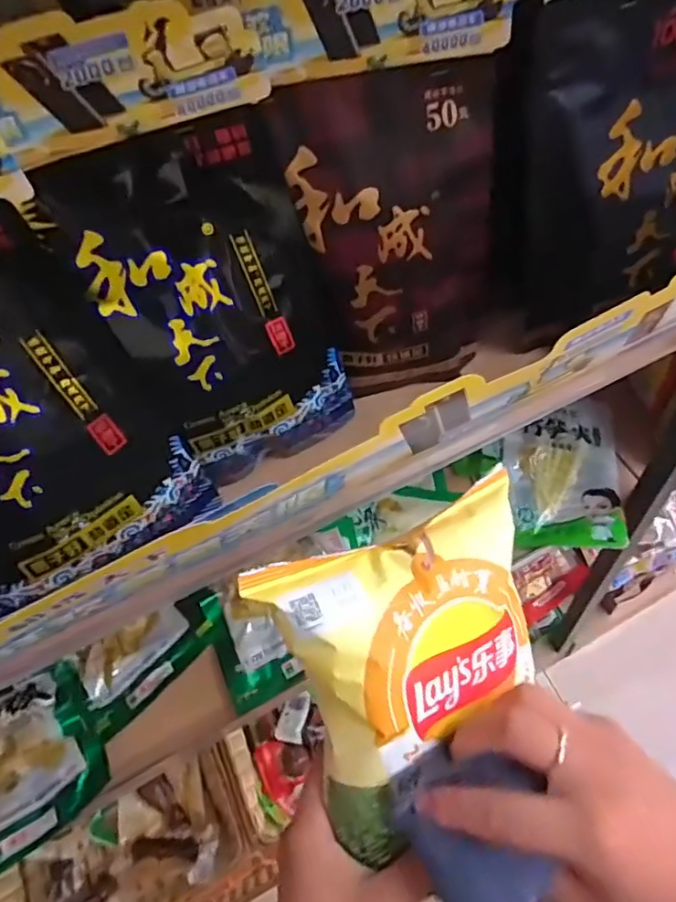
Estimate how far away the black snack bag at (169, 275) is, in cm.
33.9
